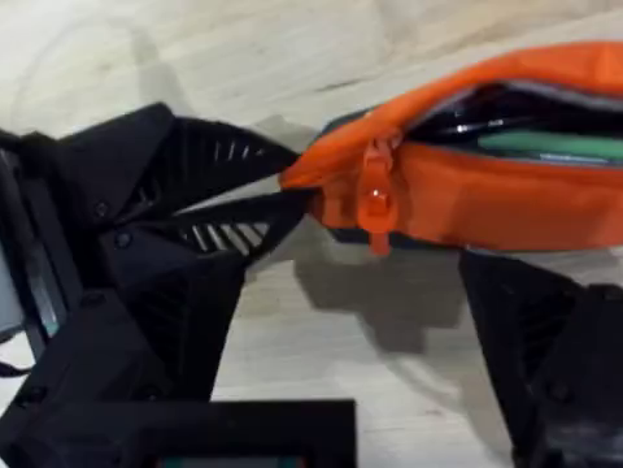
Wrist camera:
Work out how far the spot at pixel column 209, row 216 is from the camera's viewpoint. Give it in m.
0.218 m
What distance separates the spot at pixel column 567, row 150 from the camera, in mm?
209 mm
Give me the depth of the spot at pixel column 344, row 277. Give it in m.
0.303 m
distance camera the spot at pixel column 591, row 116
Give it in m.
0.202 m
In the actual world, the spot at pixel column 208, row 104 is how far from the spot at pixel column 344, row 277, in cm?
14.8 cm
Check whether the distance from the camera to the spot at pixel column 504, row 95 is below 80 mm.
no
